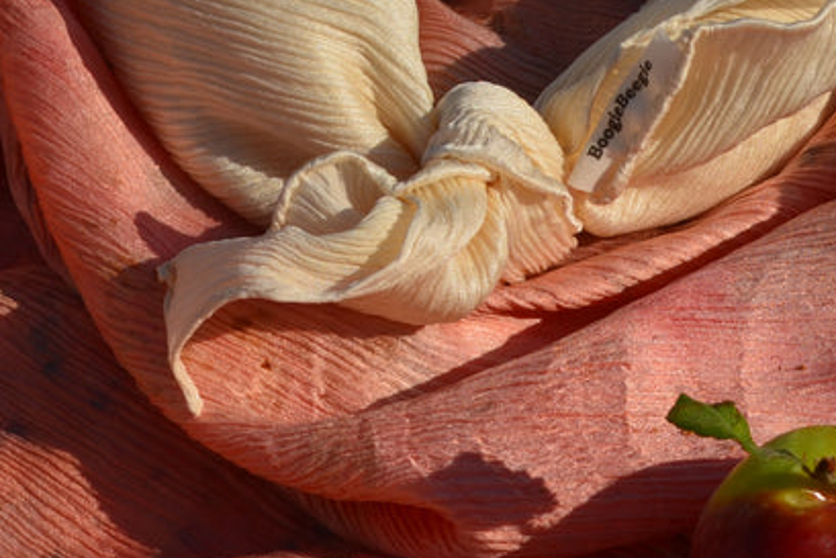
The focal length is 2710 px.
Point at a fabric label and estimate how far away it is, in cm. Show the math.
Position in the image: (630, 111)
Endpoints: (579, 189), (675, 39)
Span in the image = sqrt((675 - 579)^2 + (189 - 39)^2) = 178 px
True span ≈ 4.1 cm
Depth = focal length * true span / span in the image = 2710 * 4.1 / 178 = 62.4 cm
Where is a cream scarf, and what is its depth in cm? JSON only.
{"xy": [328, 21], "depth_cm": 64.1}
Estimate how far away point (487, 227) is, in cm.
62.5
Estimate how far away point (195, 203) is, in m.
0.65
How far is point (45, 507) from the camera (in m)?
0.63
